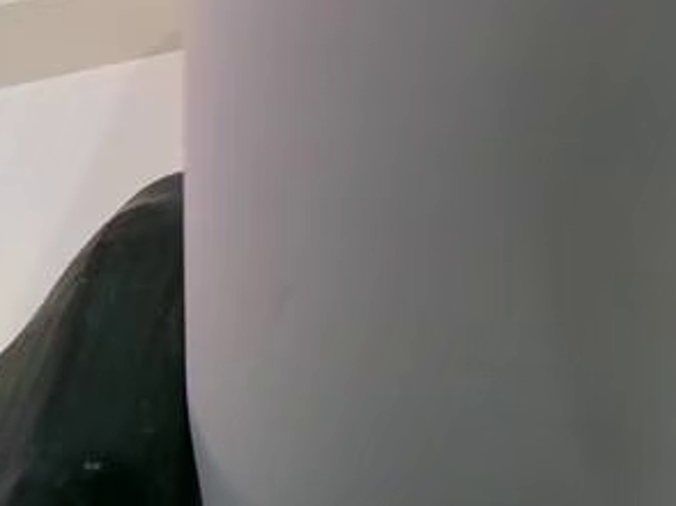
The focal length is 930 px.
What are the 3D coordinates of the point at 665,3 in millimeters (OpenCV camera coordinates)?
(17, -13, 47)

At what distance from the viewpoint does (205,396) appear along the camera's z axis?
0.061 meters

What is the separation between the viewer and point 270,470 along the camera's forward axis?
58mm

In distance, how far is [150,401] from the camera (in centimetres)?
6.0

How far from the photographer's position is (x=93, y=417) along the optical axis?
0.058m

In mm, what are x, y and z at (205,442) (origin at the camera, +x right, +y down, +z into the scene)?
(-9, 12, 62)

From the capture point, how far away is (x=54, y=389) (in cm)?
6.0

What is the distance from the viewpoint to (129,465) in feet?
0.190

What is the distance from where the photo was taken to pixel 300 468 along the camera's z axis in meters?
0.057

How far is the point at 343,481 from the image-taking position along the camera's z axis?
2.21 inches

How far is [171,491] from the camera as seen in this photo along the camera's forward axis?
0.061m
